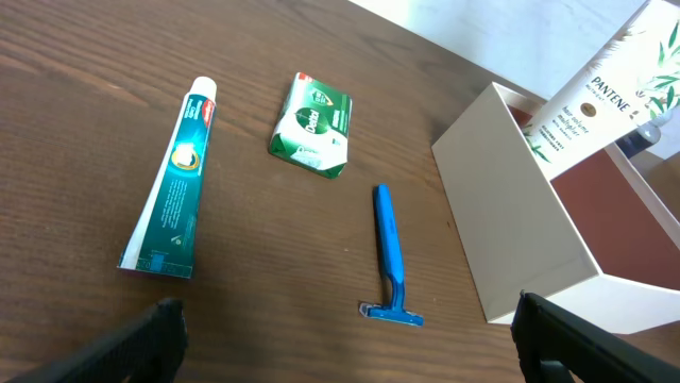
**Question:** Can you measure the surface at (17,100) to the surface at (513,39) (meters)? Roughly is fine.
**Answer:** 0.66 meters.

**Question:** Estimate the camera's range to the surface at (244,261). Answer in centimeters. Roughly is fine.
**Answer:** 21 centimeters.

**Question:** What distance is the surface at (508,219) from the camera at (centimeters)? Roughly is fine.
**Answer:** 26 centimeters.

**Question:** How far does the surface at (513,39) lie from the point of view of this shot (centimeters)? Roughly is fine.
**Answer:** 59 centimeters.

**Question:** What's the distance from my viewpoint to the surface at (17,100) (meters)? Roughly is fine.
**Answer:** 0.20 meters.

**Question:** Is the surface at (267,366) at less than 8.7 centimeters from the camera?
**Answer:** Nope.

